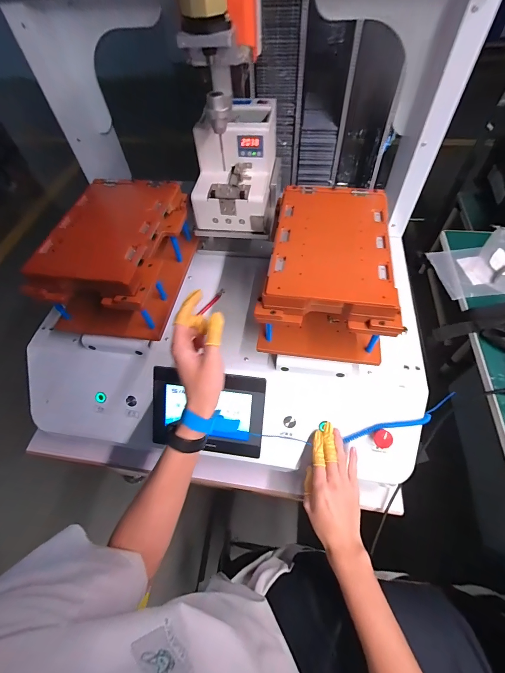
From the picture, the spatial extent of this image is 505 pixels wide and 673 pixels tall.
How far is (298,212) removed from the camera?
48.4cm

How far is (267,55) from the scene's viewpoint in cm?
95.4

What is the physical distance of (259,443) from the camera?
53.4 centimetres

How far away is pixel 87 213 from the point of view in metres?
0.509

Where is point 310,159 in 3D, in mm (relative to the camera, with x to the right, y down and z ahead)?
(236, -720, 1249)

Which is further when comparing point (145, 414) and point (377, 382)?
point (145, 414)

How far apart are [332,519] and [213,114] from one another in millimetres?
594

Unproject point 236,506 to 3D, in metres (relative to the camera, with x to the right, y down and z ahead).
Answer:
(-0.052, 0.563, 1.015)

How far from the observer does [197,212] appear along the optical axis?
54.1 cm

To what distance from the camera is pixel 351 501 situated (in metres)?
0.469

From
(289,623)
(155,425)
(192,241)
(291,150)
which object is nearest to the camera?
(289,623)

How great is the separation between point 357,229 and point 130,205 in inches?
14.95

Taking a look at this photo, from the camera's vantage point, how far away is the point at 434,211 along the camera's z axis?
4.579 ft

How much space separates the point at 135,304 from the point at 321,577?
52.5cm

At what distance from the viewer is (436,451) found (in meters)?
1.021

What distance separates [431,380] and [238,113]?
3.604 ft

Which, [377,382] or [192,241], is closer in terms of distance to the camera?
[377,382]

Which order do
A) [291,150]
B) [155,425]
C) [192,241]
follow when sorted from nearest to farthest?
[155,425] → [192,241] → [291,150]

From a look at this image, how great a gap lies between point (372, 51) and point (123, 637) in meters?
1.408

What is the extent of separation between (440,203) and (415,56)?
1.067 metres

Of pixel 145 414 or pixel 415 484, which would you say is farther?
pixel 415 484

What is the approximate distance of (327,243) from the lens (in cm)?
44.3

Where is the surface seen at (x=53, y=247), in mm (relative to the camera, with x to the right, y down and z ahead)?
(-305, -137, 471)
